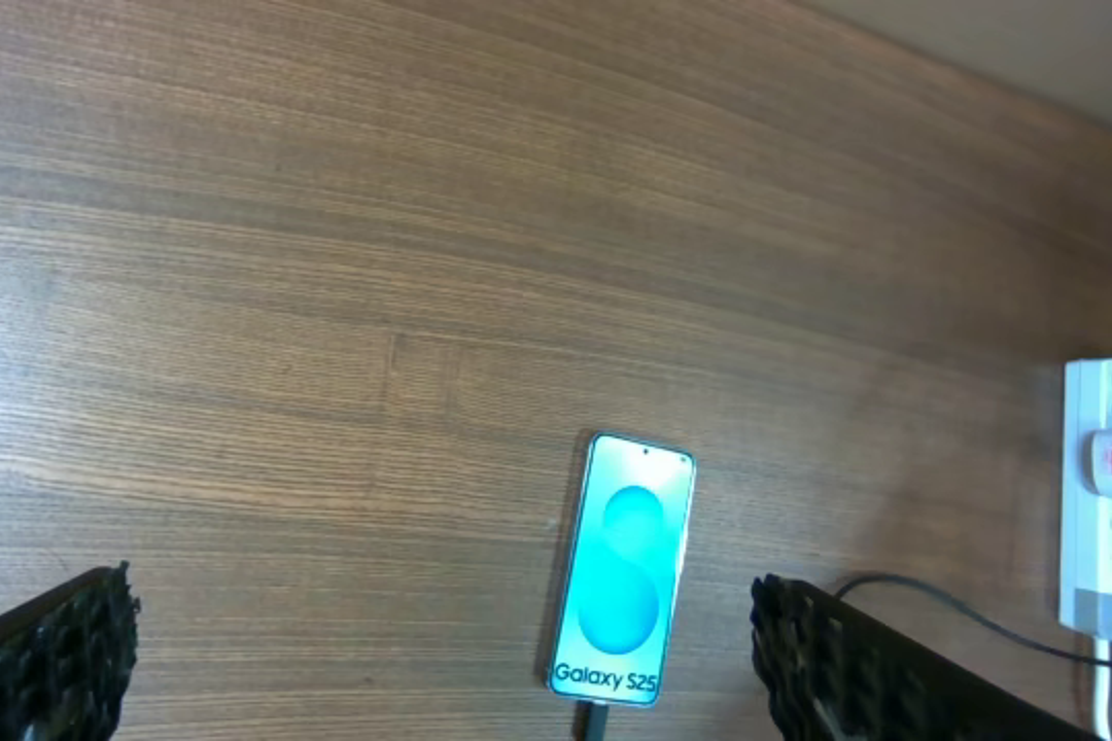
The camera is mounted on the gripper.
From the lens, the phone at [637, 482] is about 38.9cm away.
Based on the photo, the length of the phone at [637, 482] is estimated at 14.7cm.
